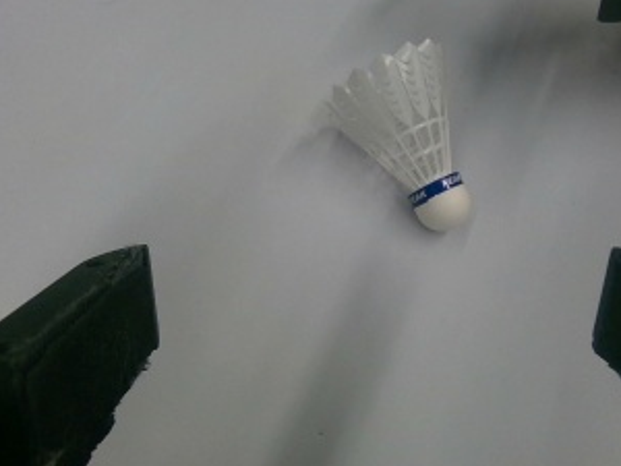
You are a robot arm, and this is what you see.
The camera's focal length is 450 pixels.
Q1. From the camera, how far is point (444, 133), in centimeters? Answer in JSON.
A1. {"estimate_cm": 20.3}

Q2. Which is closest to the camera between point (131, 56) and point (464, 400)? Answer in JSON.
A2. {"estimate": "point (464, 400)"}

Q3. What's the z-distance of point (276, 201) from the camera, in centimeters? Answer in JSON.
A3. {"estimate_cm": 22.4}

Q4. Depth reading at point (17, 197), in centimeters? Answer in JSON.
A4. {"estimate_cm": 22.1}

Q5. Could you check if point (11, 280) is closer to the camera than 40cm? Answer in JSON.
A5. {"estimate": true}

